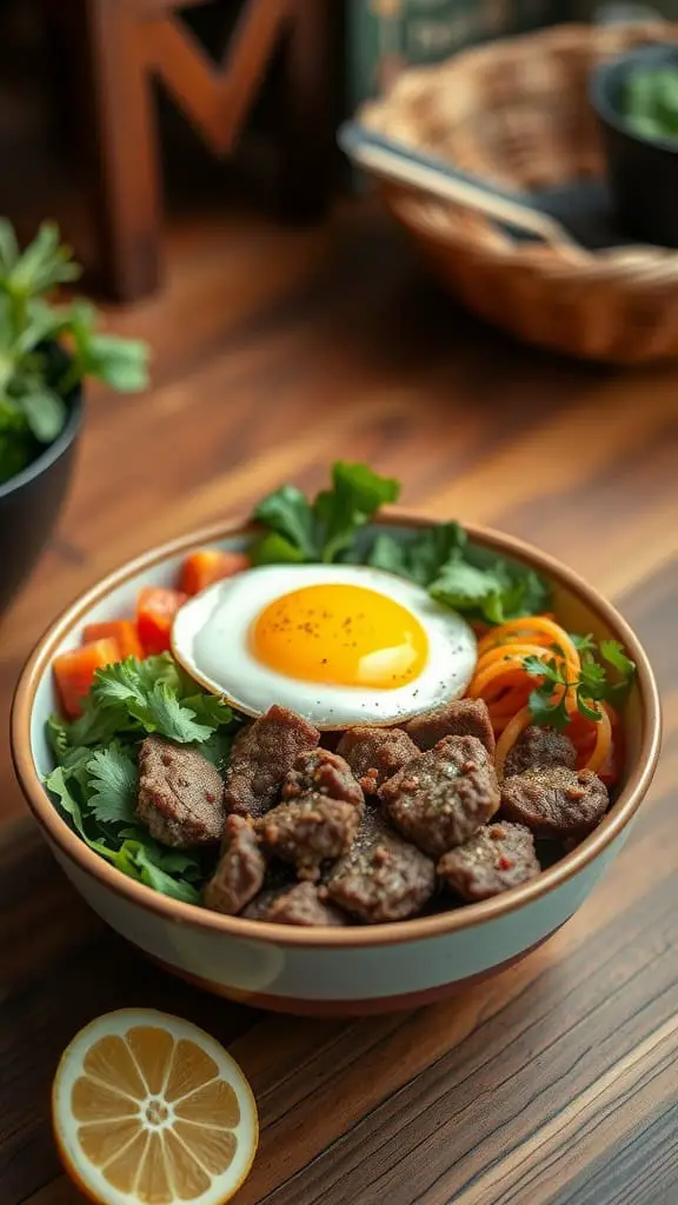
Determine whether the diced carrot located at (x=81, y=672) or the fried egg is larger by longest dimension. fried egg
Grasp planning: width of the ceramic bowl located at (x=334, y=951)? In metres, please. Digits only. 0.150
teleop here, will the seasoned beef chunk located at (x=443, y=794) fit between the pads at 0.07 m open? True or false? True.
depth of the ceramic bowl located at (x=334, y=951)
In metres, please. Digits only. 0.525
